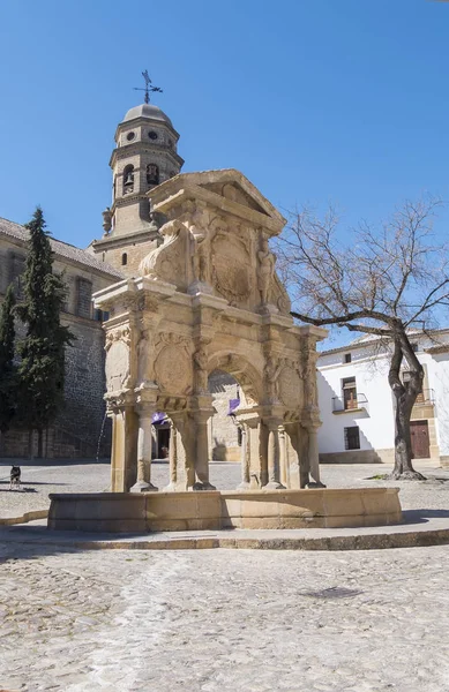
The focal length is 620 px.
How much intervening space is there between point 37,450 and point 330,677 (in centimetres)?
2974

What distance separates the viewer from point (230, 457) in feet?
110

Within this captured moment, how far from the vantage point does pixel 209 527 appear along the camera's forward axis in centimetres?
841

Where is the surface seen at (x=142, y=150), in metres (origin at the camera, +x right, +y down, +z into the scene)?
(-5.63, -13.45, 42.50)

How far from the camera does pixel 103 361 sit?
128 feet

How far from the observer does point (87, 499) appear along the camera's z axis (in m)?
8.38

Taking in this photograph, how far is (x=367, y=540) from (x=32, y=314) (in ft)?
84.5

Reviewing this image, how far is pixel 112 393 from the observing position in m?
9.88

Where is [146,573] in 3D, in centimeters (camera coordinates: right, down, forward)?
(-70, 202, 548)

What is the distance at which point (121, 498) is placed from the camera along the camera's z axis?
8.20 metres

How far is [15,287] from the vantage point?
114 ft

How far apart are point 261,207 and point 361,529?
279 inches

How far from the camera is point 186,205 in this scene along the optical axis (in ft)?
37.3

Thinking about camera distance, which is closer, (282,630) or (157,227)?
(282,630)

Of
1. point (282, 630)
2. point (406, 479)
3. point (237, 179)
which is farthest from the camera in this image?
point (406, 479)

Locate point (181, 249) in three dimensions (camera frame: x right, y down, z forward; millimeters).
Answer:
(-777, -1753, 11250)

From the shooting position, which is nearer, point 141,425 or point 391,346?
point 141,425

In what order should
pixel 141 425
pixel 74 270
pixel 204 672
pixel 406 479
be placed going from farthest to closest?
1. pixel 74 270
2. pixel 406 479
3. pixel 141 425
4. pixel 204 672

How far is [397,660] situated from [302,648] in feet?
1.62

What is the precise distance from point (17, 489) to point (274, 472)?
8.16 meters

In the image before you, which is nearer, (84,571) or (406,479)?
(84,571)

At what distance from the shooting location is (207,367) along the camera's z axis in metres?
10.6

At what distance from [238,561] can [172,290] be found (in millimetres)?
5128
